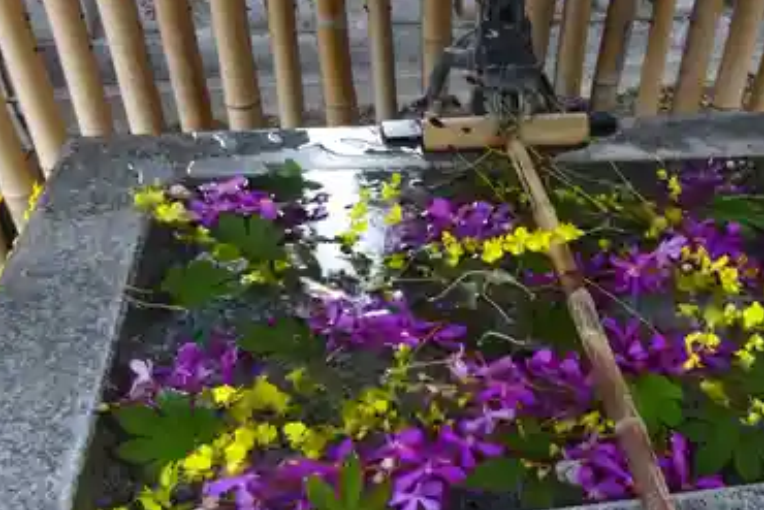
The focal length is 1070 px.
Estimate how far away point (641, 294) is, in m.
1.193
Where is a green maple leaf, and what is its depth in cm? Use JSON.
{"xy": [166, 430], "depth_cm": 99.3}
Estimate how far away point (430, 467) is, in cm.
98.5
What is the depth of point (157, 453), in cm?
97.9
